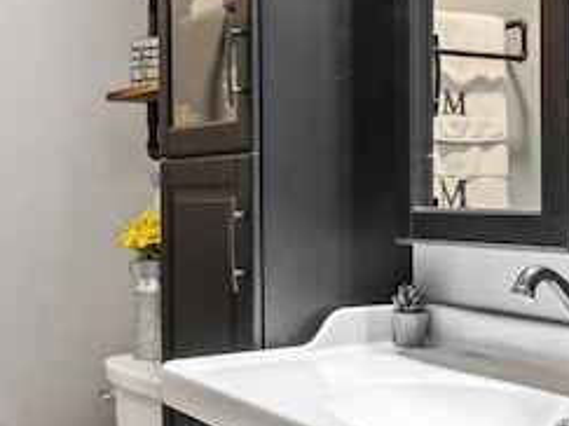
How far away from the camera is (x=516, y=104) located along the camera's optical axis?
138cm

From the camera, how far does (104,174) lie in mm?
2539

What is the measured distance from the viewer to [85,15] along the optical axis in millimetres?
2517

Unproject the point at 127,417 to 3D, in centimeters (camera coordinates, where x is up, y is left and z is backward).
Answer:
(-44, 34, -214)

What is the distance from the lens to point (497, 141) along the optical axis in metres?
1.43

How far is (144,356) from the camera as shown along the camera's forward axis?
2.16m

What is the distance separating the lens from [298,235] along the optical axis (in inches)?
64.5

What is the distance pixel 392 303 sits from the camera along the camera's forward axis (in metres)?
1.72

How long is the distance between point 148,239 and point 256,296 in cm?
64

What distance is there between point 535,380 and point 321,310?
1.46 feet

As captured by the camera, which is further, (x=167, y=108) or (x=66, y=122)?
(x=66, y=122)

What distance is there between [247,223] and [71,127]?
103cm

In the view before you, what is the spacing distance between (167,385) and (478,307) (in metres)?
0.53

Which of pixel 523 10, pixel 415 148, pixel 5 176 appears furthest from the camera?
pixel 5 176

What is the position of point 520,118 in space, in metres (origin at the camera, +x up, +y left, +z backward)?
(0.13, -0.33, -1.37)

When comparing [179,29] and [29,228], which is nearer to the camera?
[179,29]

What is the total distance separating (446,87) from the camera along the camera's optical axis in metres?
1.53

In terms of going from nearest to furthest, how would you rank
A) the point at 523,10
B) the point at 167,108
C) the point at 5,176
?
the point at 523,10
the point at 167,108
the point at 5,176

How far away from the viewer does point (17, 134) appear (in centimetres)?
244

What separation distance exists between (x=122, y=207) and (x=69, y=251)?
0.59ft

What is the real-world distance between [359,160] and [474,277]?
0.91 feet

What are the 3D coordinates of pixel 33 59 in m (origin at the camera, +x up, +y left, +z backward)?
(0.38, 0.62, -2.46)
